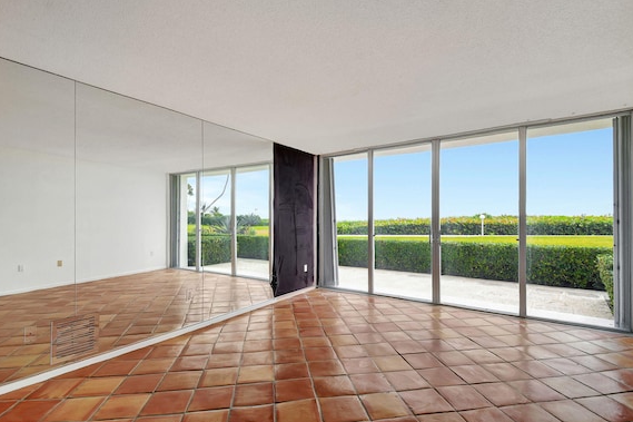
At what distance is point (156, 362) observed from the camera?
2.67m

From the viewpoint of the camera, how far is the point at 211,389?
2.24 meters

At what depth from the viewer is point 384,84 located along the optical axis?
2.65 m

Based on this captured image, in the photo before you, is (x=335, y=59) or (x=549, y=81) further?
(x=549, y=81)

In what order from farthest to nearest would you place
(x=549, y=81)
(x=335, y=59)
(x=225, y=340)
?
1. (x=225, y=340)
2. (x=549, y=81)
3. (x=335, y=59)

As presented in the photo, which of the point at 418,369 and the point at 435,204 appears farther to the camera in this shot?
the point at 435,204

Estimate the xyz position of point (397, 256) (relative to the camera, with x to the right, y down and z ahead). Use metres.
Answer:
(1.31, 0.73, 4.87)

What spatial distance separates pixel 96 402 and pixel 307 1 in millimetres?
2894

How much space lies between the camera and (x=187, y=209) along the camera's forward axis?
3.67m

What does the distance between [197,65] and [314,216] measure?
143 inches

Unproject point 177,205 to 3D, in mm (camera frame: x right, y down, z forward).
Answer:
(-1669, -67, 3616)

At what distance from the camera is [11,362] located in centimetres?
227

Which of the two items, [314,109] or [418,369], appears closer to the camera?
[418,369]

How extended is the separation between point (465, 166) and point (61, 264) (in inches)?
187

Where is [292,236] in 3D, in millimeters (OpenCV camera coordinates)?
(-415, 431, 5089)

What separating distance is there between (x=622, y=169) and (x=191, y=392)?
4771 mm

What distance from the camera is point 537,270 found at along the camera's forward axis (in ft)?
12.4

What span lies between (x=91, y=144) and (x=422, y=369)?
11.7 ft

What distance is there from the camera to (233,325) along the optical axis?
3641 millimetres

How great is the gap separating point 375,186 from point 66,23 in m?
4.18

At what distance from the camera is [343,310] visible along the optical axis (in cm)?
423

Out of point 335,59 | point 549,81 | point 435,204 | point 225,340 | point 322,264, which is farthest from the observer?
point 322,264

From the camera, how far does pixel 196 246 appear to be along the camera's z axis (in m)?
3.70
